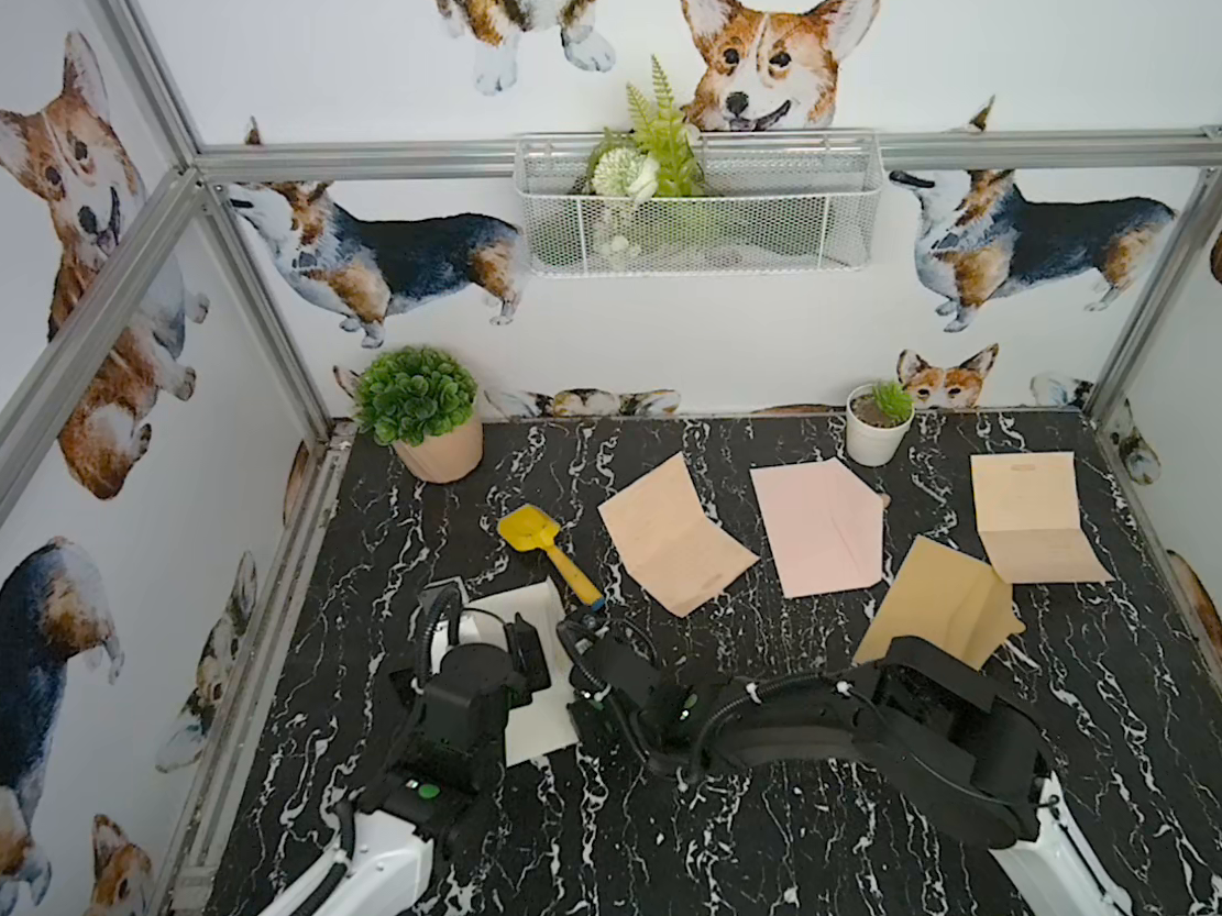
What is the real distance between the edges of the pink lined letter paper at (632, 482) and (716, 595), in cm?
18.1
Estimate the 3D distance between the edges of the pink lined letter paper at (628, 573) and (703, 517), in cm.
13.0
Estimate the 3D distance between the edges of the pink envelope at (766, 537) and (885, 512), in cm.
16.2
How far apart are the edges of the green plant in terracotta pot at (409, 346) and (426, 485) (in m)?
0.196
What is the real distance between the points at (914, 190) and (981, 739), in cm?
71.2
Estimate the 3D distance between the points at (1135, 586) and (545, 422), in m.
0.846
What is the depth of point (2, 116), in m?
0.688
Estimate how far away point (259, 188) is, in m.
0.980
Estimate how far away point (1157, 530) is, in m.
1.161
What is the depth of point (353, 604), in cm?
104.2
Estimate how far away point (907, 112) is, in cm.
93.6
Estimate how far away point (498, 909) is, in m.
0.809
